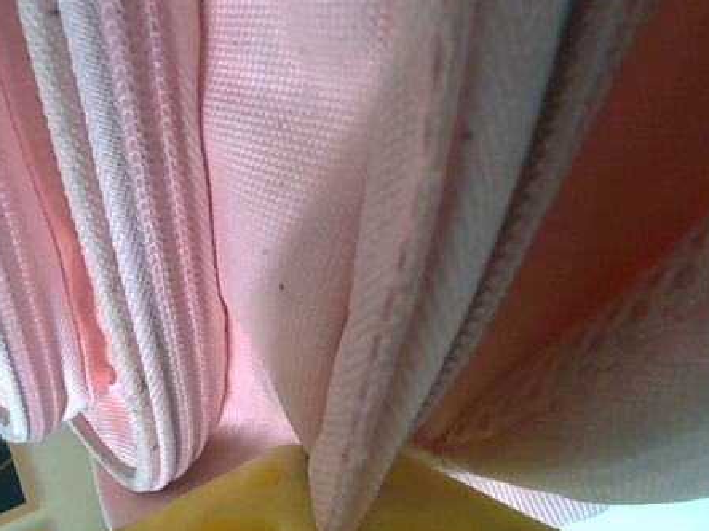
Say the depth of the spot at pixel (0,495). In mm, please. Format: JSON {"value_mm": 685}
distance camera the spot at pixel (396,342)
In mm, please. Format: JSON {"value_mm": 63}
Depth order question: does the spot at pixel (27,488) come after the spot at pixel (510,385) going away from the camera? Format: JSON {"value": true}
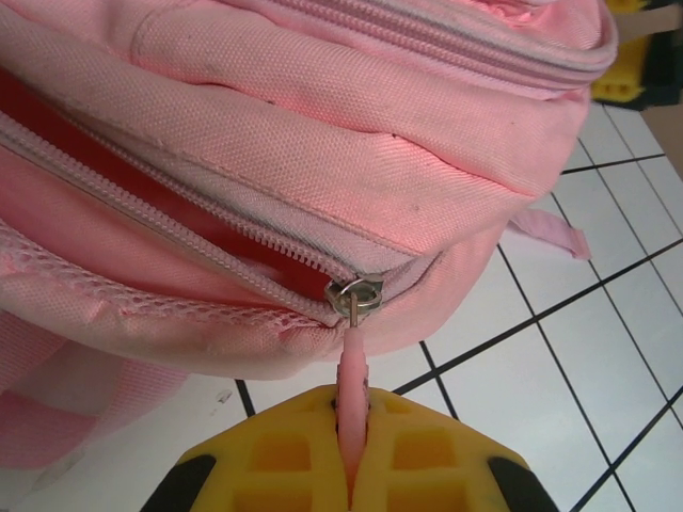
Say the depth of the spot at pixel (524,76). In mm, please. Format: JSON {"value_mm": 109}
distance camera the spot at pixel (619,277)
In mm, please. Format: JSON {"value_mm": 354}
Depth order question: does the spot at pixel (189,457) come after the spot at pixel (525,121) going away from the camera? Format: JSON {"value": false}
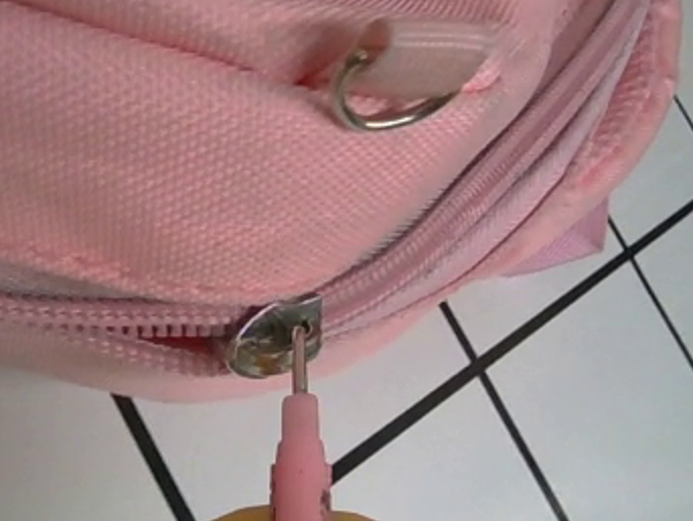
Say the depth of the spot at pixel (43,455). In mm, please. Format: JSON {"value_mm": 149}
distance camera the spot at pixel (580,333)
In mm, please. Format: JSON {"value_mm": 264}
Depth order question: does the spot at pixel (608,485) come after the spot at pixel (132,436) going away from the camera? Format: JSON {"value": true}
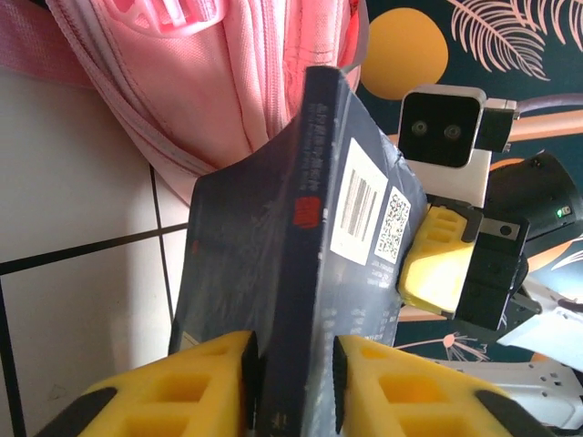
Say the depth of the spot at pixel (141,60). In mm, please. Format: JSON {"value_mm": 133}
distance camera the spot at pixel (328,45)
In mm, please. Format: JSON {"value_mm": 171}
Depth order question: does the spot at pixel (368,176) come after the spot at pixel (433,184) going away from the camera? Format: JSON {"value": false}
